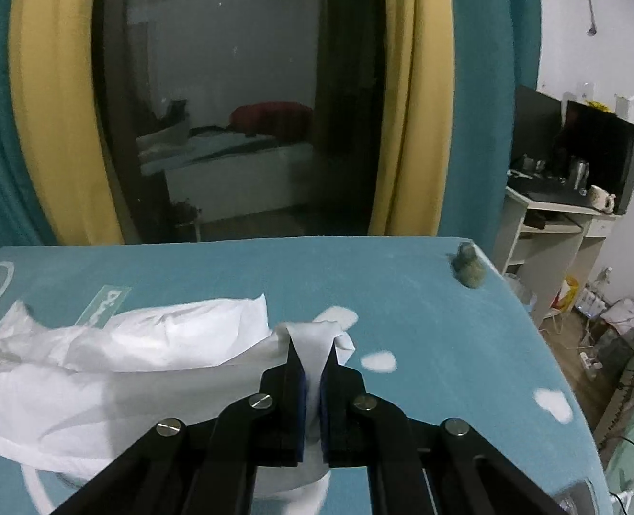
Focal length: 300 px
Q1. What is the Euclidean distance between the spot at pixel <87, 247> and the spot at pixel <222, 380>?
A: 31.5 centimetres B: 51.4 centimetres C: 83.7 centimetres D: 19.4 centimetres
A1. B

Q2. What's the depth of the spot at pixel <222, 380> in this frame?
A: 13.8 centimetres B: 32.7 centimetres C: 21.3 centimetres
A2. A

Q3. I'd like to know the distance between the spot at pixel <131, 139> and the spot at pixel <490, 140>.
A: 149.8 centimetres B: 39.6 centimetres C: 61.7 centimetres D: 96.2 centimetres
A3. D

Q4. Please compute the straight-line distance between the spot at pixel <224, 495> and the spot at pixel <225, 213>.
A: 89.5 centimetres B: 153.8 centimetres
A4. A

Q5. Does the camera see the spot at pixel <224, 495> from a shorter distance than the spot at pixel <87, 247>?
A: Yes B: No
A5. A

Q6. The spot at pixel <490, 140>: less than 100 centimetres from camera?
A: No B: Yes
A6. B

